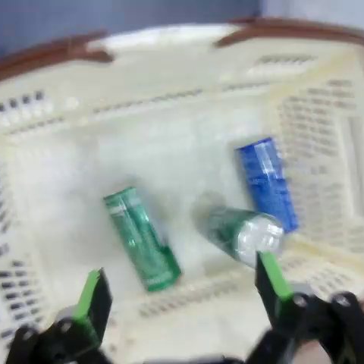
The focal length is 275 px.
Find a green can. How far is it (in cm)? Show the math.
Pixel: (141, 239)
Endpoints: (124, 248), (156, 232)
Apparent size = √((156 - 124)² + (248 - 232)²) = 36 px
Real size ≈ 4.2 cm
Depth = focal length · real size / apparent size = 275 · 4.2 / 36 = 32.1 cm
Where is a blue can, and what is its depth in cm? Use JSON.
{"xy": [268, 181], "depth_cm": 32.5}
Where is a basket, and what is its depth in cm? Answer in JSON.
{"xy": [21, 153], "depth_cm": 30.6}
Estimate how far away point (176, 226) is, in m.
0.35
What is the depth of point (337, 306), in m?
0.09
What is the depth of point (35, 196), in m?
0.31
